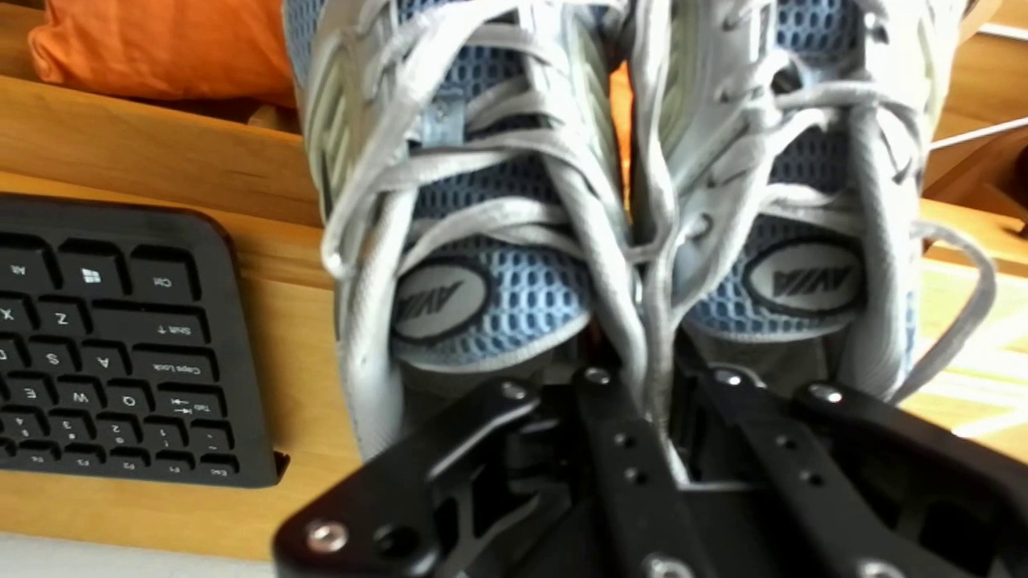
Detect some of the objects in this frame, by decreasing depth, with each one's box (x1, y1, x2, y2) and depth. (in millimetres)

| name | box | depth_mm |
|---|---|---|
| orange fabric bag | [29, 0, 295, 106] | 337 |
| black keyboard | [0, 194, 284, 487] | 223 |

